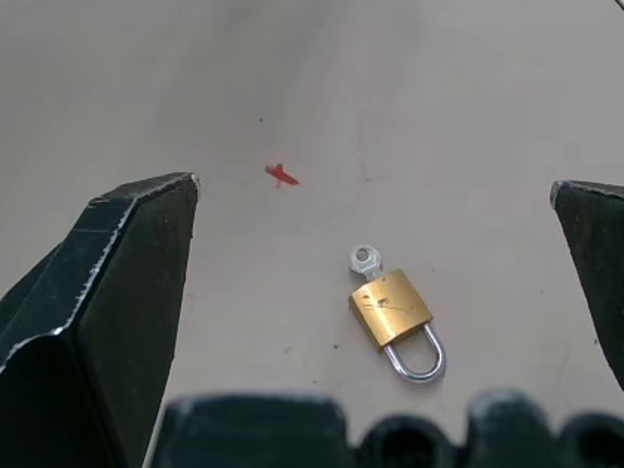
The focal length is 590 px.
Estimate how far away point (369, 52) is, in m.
0.300
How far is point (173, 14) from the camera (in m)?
0.308
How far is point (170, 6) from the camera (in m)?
0.311
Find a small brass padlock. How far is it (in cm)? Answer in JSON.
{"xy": [387, 305], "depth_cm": 21.1}
